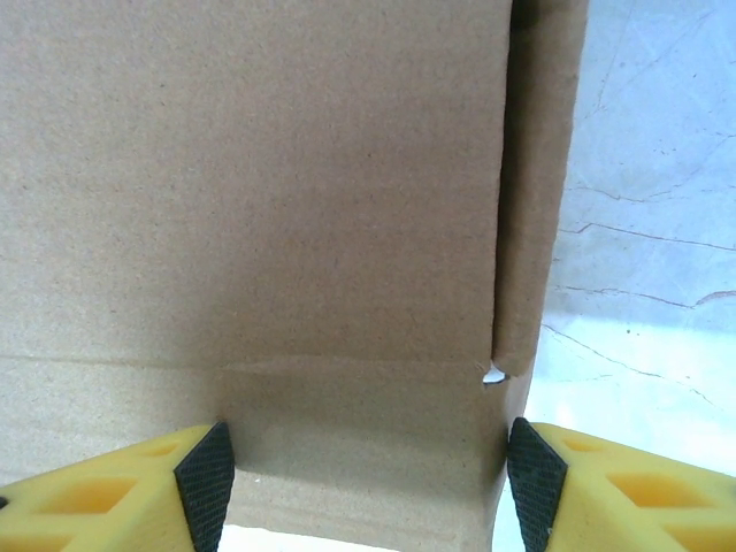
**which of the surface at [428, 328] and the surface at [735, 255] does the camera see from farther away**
surface at [735, 255]

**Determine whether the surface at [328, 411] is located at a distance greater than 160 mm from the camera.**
no

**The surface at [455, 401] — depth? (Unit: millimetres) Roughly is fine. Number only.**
89

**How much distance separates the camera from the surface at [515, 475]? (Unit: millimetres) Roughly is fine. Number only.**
89

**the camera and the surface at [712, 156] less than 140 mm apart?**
yes

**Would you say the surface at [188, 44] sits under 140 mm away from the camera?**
yes

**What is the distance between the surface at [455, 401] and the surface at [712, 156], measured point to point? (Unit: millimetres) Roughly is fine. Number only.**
85

